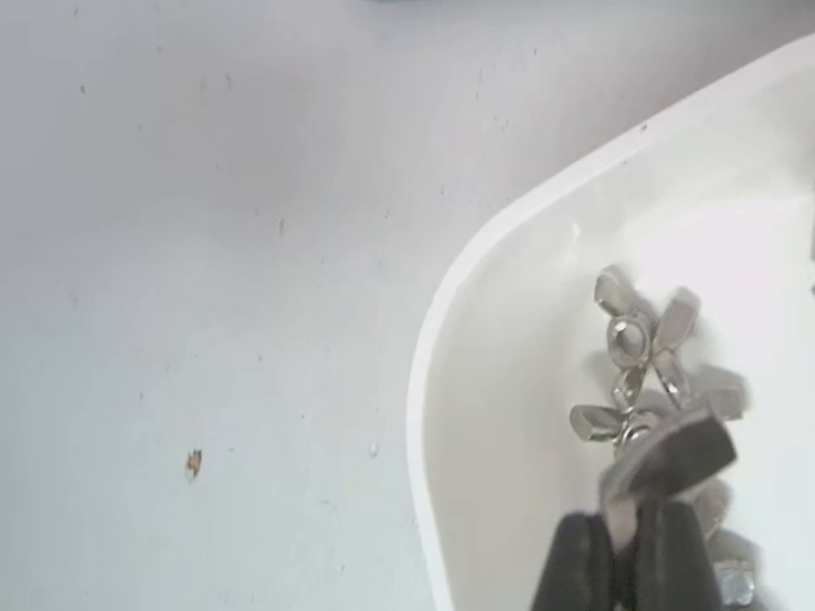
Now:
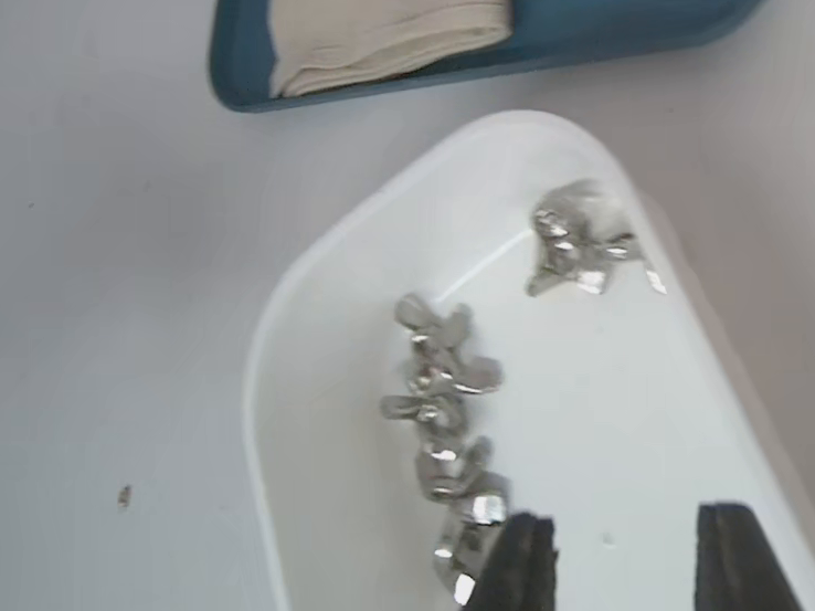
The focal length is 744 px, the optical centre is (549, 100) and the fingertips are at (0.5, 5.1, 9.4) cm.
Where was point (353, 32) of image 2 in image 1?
out of view
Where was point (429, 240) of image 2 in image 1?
[651, 202]
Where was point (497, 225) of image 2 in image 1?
[756, 190]
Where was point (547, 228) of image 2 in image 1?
out of view
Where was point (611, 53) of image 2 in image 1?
out of view
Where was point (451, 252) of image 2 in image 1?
[677, 218]
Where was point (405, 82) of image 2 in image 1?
out of view
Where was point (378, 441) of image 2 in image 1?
[566, 466]
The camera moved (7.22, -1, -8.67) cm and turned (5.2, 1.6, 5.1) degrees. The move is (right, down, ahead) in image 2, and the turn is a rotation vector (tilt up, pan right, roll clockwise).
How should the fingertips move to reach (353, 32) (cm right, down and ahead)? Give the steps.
Match in image 1: out of view, so can't triangulate
Depth: about 32.4 cm
Right of the camera: about -8.5 cm
Down from the camera: about -2.8 cm
From the fingertips = (right, down, depth) - fingertips = (-8.5, -2.8, 32.4) - (0.5, 5.1, 9.4) = (-9.0, -7.9, 23.0) cm
Between the fingers? no
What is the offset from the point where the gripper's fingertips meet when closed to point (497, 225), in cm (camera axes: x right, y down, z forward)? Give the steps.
Match in image 1: (756, 190)
Lens distortion: small
Without the rotation = (756, 190) rotated by (-5.2, -1.6, -5.1) degrees = (747, 240)
Shift in x = 747 - 497 = 250 px
Pixels from centre = 747 - 549 = 198 px
Depth = (focal length * move right - pixels from centre * move ahead) / shift = (744 * 7.22 - 198 * (-8.67)) / 250 = (5371.68 - (-1716.66)) / 250 = 7088.34 / 250 = 28.4 cm
Right of the camera: about -2.0 cm
Down from the camera: about 4.5 cm
From the fingertips = (right, down, depth) - fingertips = (-2.0, 4.5, 28.4) - (0.5, 5.1, 9.4) = (-2.5, -0.6, 19.0) cm
Between the fingers? no
